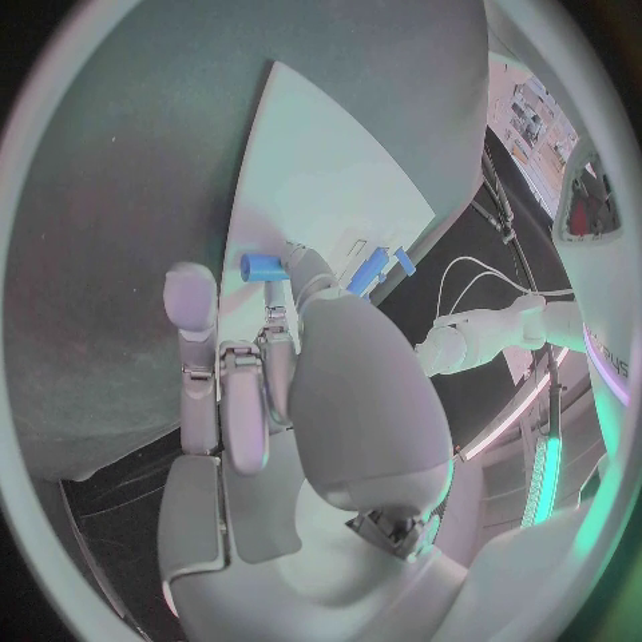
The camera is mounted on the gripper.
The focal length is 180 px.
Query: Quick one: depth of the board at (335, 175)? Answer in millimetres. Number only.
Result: 96
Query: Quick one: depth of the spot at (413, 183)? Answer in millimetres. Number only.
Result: 154
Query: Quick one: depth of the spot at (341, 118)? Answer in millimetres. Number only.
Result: 67
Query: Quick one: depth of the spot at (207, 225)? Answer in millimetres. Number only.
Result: 79
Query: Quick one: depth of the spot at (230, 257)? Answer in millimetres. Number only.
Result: 98
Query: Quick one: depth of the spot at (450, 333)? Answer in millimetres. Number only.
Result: 323
